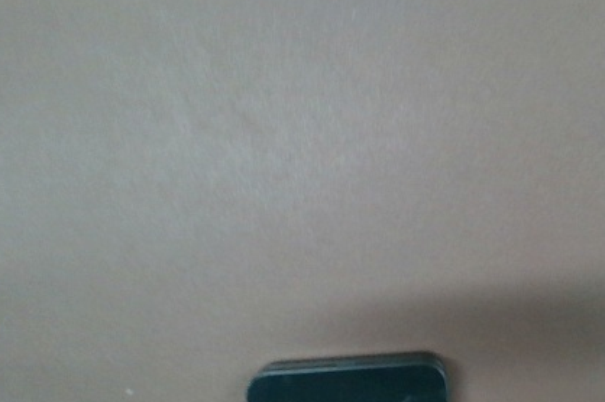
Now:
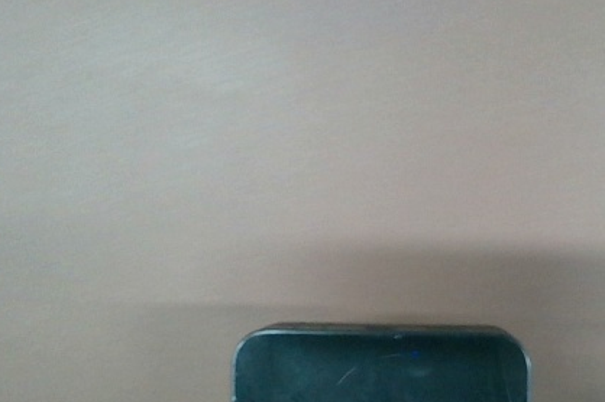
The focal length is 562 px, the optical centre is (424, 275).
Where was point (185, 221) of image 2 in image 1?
[472, 18]
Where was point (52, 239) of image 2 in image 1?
[350, 60]
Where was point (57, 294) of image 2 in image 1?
[360, 114]
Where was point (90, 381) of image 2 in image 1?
[401, 197]
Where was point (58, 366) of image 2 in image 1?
[369, 187]
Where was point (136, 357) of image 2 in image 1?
[443, 165]
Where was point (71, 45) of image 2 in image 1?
out of view
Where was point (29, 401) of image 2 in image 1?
[346, 228]
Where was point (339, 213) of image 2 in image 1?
out of view
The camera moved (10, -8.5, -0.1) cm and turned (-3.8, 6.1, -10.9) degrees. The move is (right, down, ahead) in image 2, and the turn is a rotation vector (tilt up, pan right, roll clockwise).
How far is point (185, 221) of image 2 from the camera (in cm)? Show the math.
In image 1: (472, 18)
Lens distortion: small
Corrected for the turn = (472, 18) rotated by (3.8, -6.1, 10.9) degrees = (465, -17)
Disparity in x = 465 - 185 = 280 px
Pixels from centre = 465 - 424 = 41 px
Depth = (focal length * move right - pixels from centre * move ahead) / disparity = (562 * 10 - 41 * (-0.1)) / 280 = (5620 - (-4.1)) / 280 = 5624.1 / 280 = 20.1 cm
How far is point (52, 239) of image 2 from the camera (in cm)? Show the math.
In image 1: (350, 60)
Lens distortion: small
Corrected for the turn = (350, 60) rotated by (3.8, -6.1, 10.9) degrees = (333, -4)
Disparity in x = 333 - 52 = 281 px
Pixels from centre = 333 - 424 = -91 px
Depth = (focal length * move right - pixels from centre * move ahead) / disparity = (562 * 10 - (-91) * (-0.1)) / 281 = (5620 - 9.1) / 281 = 5610.9 / 281 = 20.0 cm
